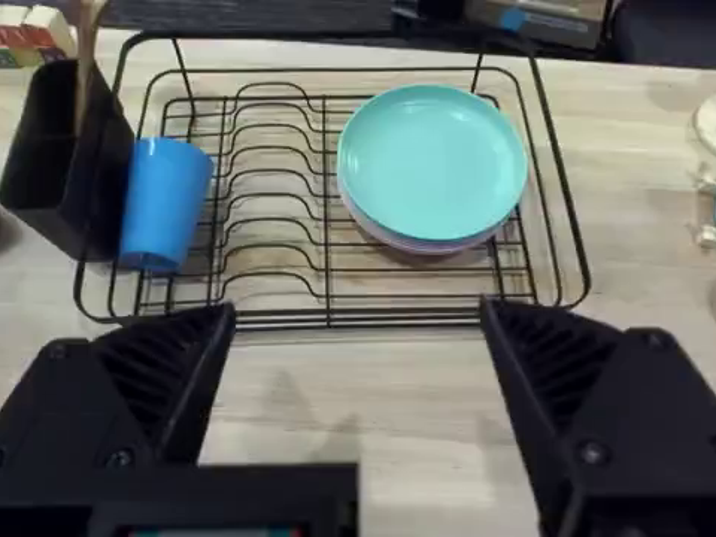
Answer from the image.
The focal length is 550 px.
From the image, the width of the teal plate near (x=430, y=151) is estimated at seven inches.
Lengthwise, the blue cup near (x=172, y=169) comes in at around five inches.
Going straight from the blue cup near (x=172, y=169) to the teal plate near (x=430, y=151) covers nine inches.
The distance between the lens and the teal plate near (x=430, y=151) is twenty-one inches.
